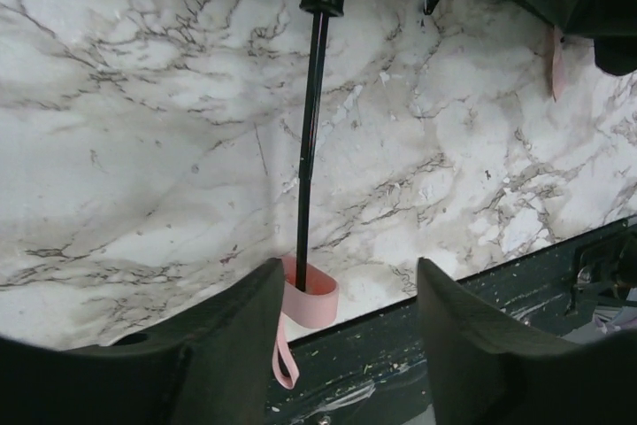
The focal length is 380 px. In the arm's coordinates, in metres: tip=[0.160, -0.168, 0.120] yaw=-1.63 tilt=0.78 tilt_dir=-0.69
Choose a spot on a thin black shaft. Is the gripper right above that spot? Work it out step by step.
Thin black shaft: at (303, 243)
Going straight down, the gripper lands at: (267, 207)
Error right in the picture ≈ 0.011 m
Error up in the picture ≈ -0.015 m
Picture right, in the arm's axes = (cos(yaw), sin(yaw)) = (cos(-1.63), sin(-1.63)) = (-0.059, -0.998)
Picture up, in the arm's axes = (-sin(yaw), cos(yaw)) = (0.998, -0.059)
Move = error right × picture right + error up × picture up = 0.011 × (-0.059, -0.998) + (-0.015) × (0.998, -0.059) = (-0.016, -0.010) m
New position = tip + move = (0.160, -0.168) + (-0.016, -0.010) = (0.144, -0.178) m
Distance to move = √((-0.016)² + (-0.010)²) = 0.019 m
Lined up (within 0.02 m)? 0.019 < 0.02, so yes
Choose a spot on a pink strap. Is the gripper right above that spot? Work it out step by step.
Pink strap: at (310, 307)
Going straight down, the gripper lands at: (267, 207)
Error right in the picture ≈ 0.007 m
Error up in the picture ≈ -0.048 m
Picture right, in the arm's axes = (cos(yaw), sin(yaw)) = (cos(-1.63), sin(-1.63)) = (-0.059, -0.998)
Picture up, in the arm's axes = (-sin(yaw), cos(yaw)) = (0.998, -0.059)
Move = error right × picture right + error up × picture up = 0.007 × (-0.059, -0.998) + (-0.048) × (0.998, -0.059) = (-0.048, -0.004) m
New position = tip + move = (0.160, -0.168) + (-0.048, -0.004) = (0.112, -0.172) m
Distance to move = √((-0.048)² + (-0.004)²) = 0.048 m
Lined up (within 0.02 m)? 0.048 ≥ 0.02, so no
